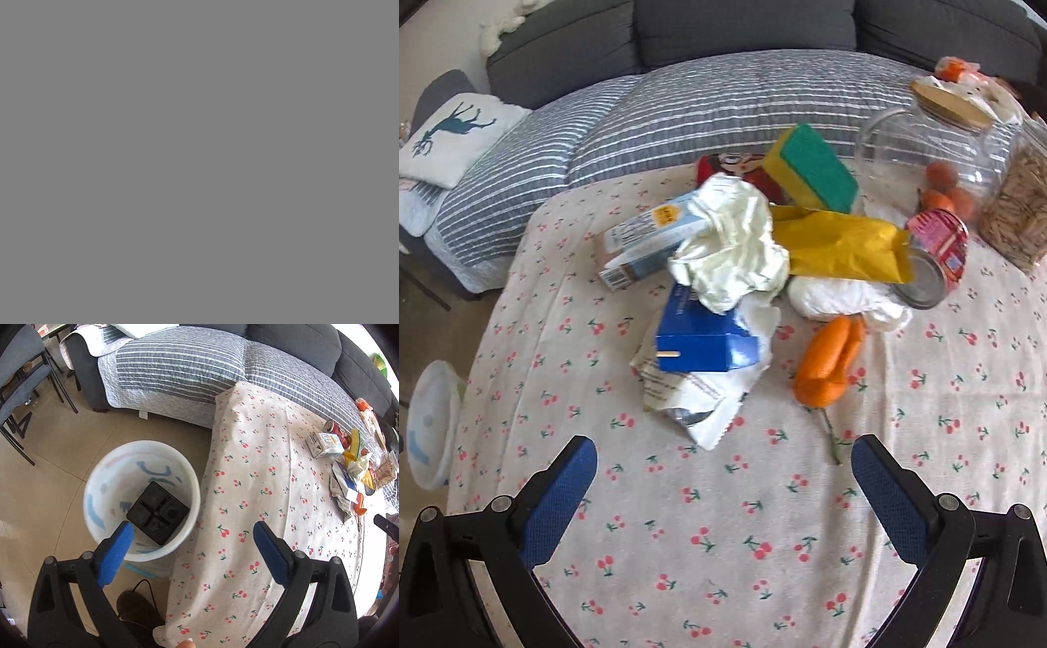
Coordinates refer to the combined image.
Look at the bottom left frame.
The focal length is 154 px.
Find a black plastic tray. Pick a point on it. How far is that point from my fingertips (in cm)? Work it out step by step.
Where the fingertips would meet: at (193, 522), depth: about 13.1 cm
Black plastic tray: at (157, 514), depth: about 30.6 cm
Forward = object depth - fingertip depth = 30.6 - 13.1 = 17.5 cm
Right of the fingertips: about -7.4 cm
Down from the fingertips: about 3.0 cm
Total distance = sqrt(forward^2 + right^2 + down^2) = sqrt(17.5^2 + (-7.4)^2 + 3.0^2) = 19.2 cm
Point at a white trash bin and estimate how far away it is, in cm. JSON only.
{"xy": [100, 488], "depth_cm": 22.0}
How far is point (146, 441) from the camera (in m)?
0.224
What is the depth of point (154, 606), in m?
0.352
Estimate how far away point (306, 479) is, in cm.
21.2
